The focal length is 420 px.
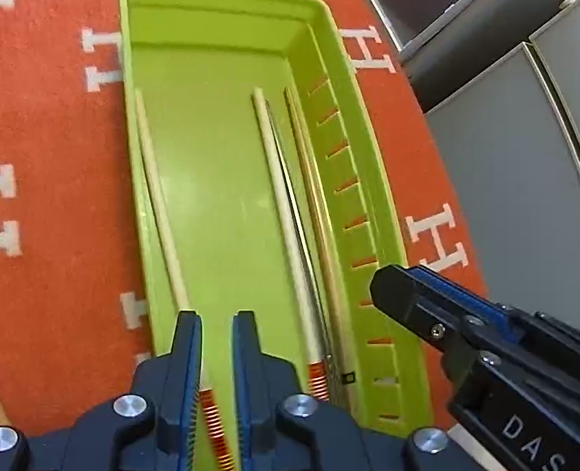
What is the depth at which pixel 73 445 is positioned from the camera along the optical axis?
0.062 metres

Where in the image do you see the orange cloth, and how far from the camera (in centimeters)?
(10, 119), 19.4 centimeters

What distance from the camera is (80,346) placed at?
0.615ft

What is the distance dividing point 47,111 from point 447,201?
294mm

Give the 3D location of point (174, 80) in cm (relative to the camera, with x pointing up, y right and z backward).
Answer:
(9.5, -6.9, -24.1)

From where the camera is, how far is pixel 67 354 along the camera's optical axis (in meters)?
0.183

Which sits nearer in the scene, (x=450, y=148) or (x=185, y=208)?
(x=185, y=208)

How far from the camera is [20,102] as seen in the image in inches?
7.83

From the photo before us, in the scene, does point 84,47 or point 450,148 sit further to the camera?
point 450,148

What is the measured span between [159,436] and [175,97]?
0.210m

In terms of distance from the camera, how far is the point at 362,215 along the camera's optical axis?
0.241 meters

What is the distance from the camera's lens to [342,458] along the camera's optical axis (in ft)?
0.226

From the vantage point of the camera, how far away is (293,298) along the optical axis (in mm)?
246

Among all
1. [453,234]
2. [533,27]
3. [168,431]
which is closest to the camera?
[168,431]

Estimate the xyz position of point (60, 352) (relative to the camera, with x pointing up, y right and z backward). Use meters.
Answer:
(-0.060, -0.110, -0.182)

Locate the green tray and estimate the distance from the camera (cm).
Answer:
(375, 215), 23.3 cm

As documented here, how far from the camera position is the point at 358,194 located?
0.792 feet

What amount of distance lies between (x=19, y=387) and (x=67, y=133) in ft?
0.461

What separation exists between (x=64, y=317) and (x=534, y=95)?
707 mm
